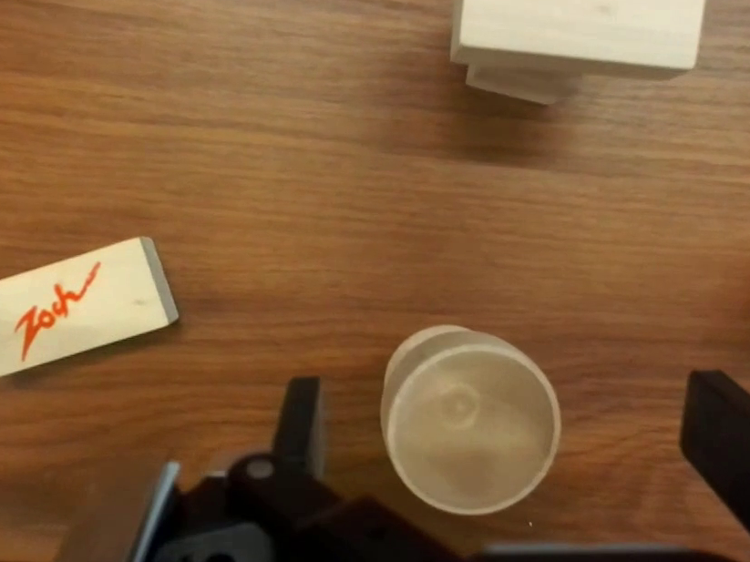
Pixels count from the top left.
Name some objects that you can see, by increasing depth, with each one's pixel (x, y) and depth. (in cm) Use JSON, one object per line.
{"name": "translucent plastic cup", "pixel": [470, 424], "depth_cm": 16.9}
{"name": "wooden block", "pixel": [543, 87], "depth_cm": 21.4}

